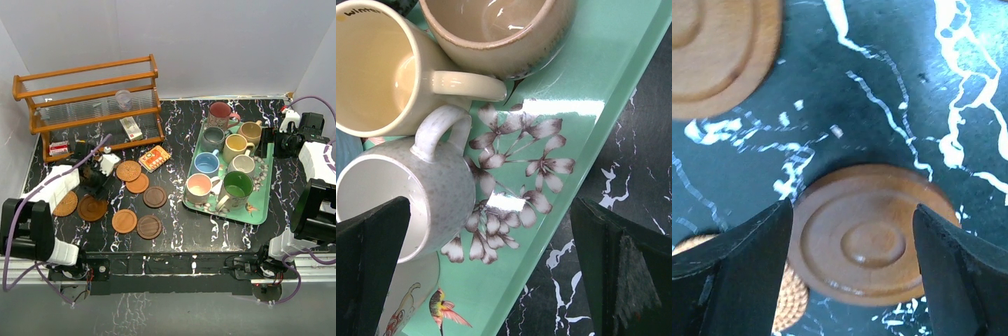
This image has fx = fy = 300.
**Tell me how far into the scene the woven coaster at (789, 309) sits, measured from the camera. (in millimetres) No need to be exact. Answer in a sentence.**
In this image, the depth of the woven coaster at (789, 309) is roughly 231 mm.

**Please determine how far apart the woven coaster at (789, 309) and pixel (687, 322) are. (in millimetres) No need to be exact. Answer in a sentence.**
Measured point to point, the woven coaster at (789, 309) and pixel (687, 322) are 185 mm apart.

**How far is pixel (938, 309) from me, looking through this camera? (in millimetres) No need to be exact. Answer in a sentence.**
The distance from the camera to pixel (938, 309) comes out to 101 mm.

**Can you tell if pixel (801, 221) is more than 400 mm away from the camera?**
no

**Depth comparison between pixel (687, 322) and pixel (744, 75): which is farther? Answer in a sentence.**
As for pixel (687, 322) and pixel (744, 75), the farther away is pixel (744, 75).

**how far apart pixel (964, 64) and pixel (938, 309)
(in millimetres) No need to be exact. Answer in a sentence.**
From pixel (964, 64) to pixel (938, 309) it is 107 mm.

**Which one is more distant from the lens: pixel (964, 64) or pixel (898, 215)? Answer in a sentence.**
Comparing pixel (964, 64) with pixel (898, 215), the object at greater depth is pixel (898, 215).

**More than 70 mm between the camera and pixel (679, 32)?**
yes

